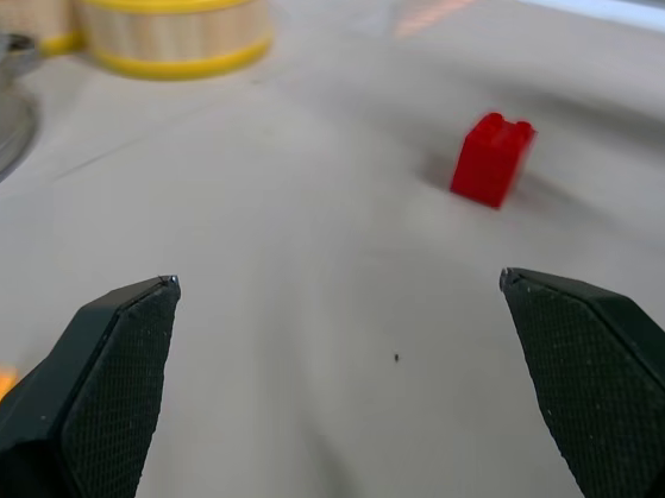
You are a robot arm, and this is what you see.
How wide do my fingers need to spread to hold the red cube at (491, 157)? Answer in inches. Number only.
1.3
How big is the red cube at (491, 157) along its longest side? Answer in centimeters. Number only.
4.8
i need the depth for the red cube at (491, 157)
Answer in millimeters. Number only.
254
